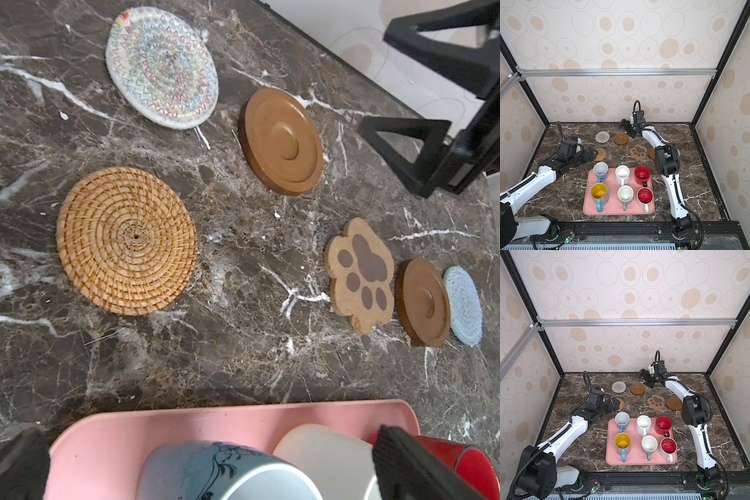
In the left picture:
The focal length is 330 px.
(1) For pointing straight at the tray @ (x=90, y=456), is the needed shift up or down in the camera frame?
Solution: Down.
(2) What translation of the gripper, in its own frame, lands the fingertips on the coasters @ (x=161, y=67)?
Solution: 39 millimeters left, then 99 millimeters up, then 269 millimeters forward.
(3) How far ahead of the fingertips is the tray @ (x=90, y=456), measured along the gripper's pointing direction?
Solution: 74 millimeters.
